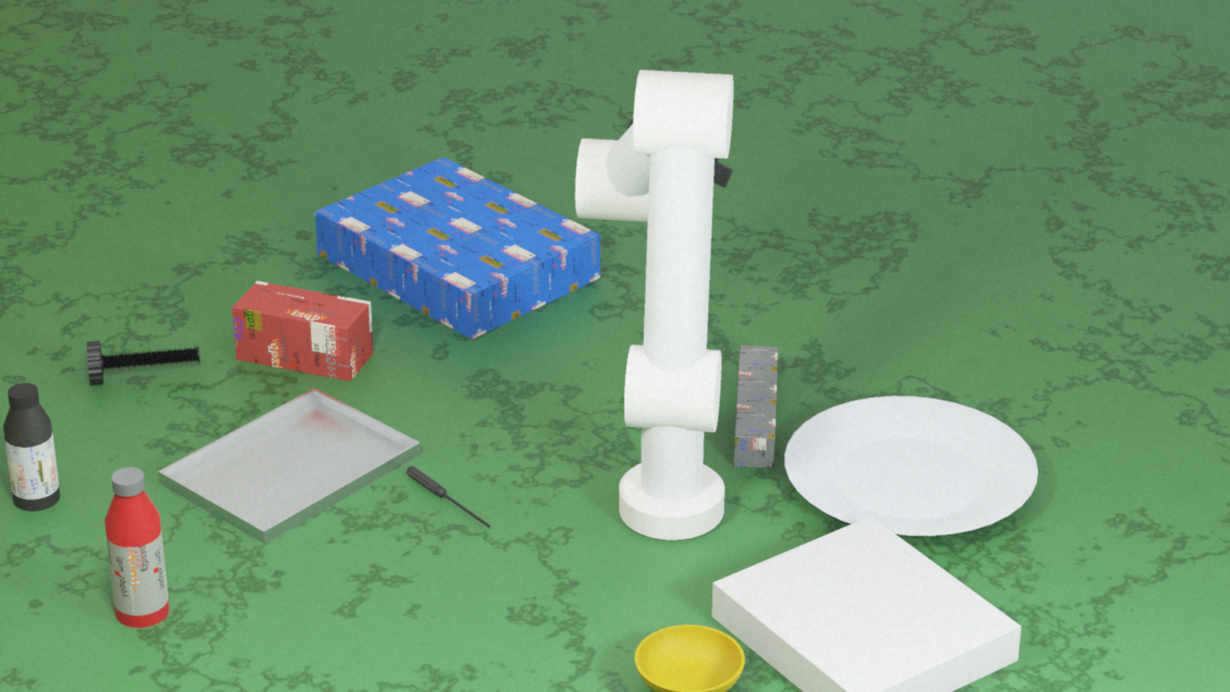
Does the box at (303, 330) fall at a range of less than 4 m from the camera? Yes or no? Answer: yes
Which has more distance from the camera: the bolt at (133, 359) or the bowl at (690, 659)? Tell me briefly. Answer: The bolt, by depth.
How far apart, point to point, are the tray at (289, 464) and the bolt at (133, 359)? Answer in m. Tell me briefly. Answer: They're about 0.25 m apart.
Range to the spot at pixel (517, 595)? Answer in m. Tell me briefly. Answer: Depth: 2.67 m.
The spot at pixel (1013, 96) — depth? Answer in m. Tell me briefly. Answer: 3.63 m from the camera.
